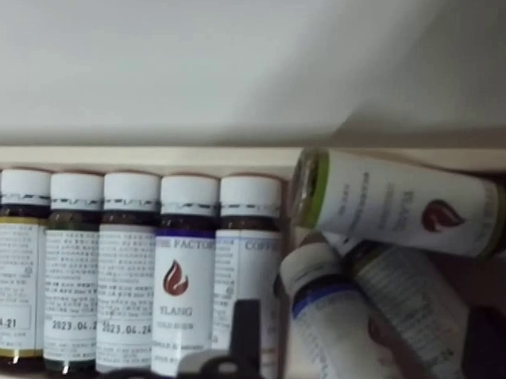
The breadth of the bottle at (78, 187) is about 2.0 centimeters.
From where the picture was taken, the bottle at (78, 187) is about 21.7 centimeters away.
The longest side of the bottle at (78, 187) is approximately 7.7 centimeters.
